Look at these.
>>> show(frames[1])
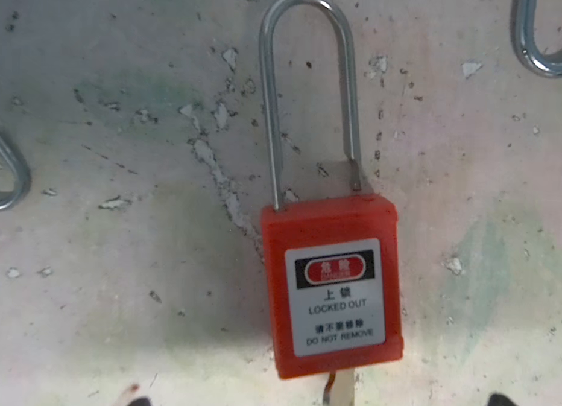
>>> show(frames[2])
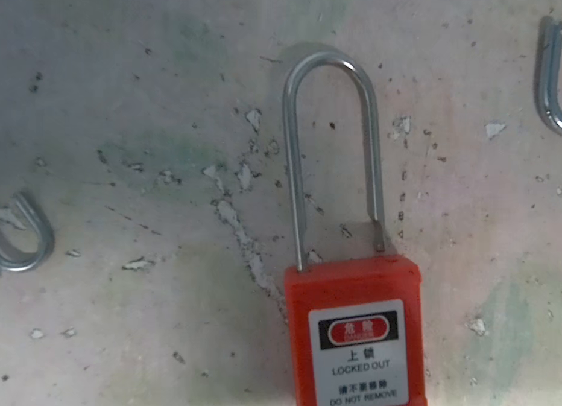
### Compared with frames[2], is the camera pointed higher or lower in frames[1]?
lower

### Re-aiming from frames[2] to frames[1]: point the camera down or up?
down

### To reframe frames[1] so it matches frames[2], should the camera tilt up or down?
up

